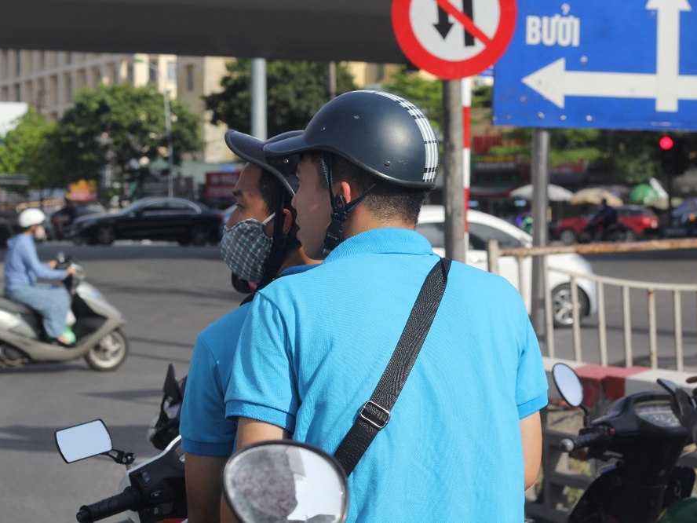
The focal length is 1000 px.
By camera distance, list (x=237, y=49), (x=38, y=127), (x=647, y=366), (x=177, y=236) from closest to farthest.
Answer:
(x=647, y=366), (x=237, y=49), (x=177, y=236), (x=38, y=127)

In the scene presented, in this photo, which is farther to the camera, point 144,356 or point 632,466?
point 144,356

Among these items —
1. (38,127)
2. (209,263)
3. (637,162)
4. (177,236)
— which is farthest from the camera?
(38,127)

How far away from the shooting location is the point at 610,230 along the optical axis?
116ft

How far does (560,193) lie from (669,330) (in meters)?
29.7

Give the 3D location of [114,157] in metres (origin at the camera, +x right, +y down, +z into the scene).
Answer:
(-12.68, -5.65, 54.39)

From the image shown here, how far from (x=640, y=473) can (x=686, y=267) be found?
18.7 m

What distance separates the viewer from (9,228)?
29.5 m

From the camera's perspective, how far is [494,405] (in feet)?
5.45

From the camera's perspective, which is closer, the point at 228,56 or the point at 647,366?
the point at 647,366

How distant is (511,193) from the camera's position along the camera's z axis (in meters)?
43.5

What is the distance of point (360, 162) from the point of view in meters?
1.70

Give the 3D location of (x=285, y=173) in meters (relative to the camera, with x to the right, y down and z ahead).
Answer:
(-0.15, -0.21, 2.34)

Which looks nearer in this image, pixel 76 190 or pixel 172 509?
pixel 172 509

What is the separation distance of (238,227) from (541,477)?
353 cm

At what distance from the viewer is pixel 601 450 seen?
318 centimetres

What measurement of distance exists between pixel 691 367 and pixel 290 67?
3841 centimetres

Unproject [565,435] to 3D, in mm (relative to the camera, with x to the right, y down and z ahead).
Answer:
(990, 793, 4584)

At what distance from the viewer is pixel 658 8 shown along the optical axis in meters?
6.45

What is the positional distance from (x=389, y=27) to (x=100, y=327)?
5.59 m

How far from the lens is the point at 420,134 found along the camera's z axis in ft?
5.86

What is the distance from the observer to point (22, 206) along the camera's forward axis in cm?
4934

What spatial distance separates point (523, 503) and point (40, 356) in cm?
835
